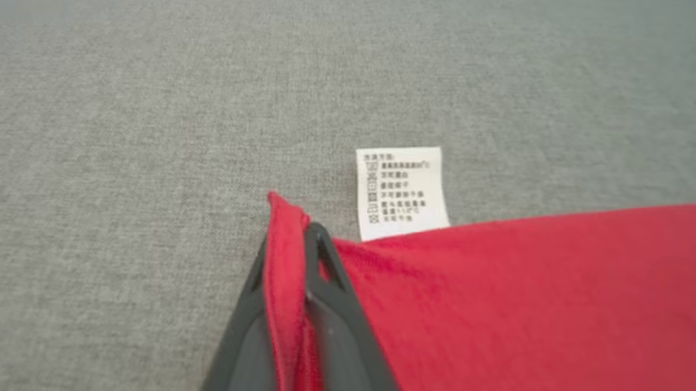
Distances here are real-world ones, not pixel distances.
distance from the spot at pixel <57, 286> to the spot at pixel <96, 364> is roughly 1.0 inches
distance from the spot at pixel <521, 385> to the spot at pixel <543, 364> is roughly 0.3 inches
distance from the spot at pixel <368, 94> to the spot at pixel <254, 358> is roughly 4.4 inches
